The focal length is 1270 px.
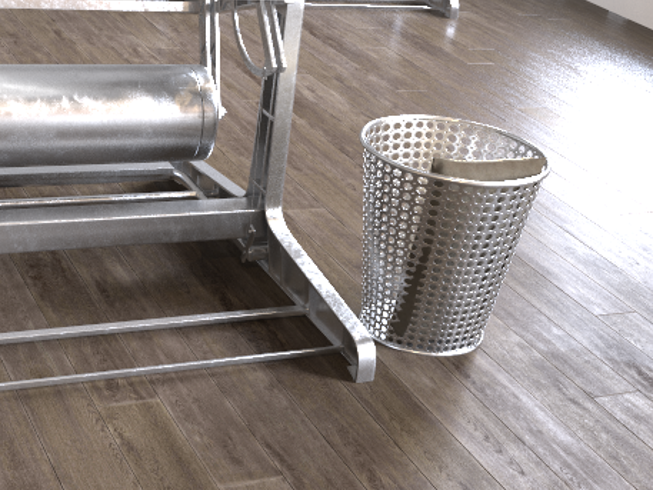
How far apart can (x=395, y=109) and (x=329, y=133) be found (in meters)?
0.36

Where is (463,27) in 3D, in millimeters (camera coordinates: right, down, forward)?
(519, -821, 4821)

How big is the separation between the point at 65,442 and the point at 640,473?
3.07 ft

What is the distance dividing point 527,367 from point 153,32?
7.30 ft

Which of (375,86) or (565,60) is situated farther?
(565,60)

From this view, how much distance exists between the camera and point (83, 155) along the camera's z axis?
247 centimetres

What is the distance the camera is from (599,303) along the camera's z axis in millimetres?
2678

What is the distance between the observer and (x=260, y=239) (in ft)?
8.61

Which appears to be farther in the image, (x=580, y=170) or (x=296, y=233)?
(x=580, y=170)

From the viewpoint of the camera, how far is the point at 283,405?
212 cm

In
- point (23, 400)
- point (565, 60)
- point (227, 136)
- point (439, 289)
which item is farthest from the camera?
point (565, 60)

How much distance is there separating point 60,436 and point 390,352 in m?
0.67

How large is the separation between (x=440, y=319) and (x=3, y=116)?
0.89 m

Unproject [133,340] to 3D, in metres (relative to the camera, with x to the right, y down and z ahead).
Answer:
(-0.34, 0.17, 2.25)

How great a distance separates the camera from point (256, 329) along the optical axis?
92.8 inches

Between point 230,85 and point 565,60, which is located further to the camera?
point 565,60

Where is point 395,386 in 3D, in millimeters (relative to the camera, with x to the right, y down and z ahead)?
(121, 250, 2231)

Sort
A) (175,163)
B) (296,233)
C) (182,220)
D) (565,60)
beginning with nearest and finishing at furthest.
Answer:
(182,220) < (296,233) < (175,163) < (565,60)

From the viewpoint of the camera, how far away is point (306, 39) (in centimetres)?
435

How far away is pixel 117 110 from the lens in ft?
8.05

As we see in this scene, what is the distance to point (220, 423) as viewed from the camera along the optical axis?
6.69 ft

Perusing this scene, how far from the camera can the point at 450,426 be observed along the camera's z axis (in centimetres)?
213

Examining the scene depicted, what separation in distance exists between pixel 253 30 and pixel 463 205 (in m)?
2.32
